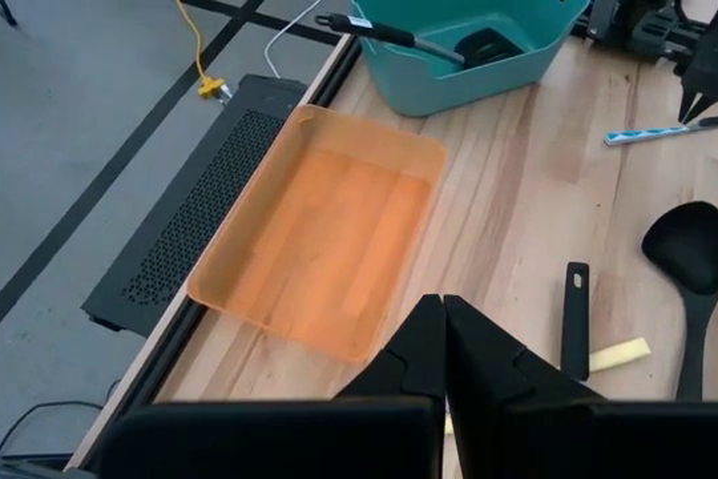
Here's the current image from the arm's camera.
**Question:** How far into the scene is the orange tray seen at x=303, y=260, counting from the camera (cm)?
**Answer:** Estimated at 48.5 centimetres.

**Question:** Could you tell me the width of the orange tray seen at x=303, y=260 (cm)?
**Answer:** Something like 19.3 centimetres.

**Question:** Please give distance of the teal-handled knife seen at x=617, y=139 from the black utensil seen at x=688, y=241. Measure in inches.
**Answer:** Around 6.6 inches, point to point.

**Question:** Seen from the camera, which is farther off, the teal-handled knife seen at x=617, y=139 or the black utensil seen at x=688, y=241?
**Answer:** The teal-handled knife is more distant.

